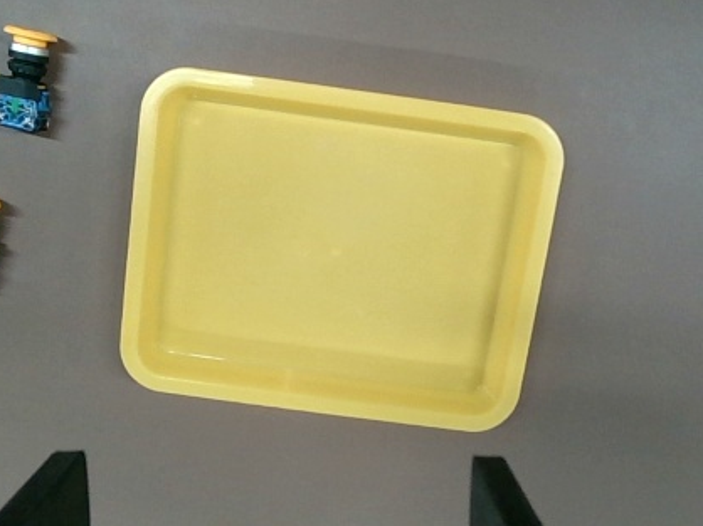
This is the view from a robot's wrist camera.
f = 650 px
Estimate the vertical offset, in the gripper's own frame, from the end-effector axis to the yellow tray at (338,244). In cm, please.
0.7 cm up.
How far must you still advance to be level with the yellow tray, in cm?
Around 38.7 cm.
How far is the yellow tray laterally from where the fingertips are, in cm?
2.1 cm right.
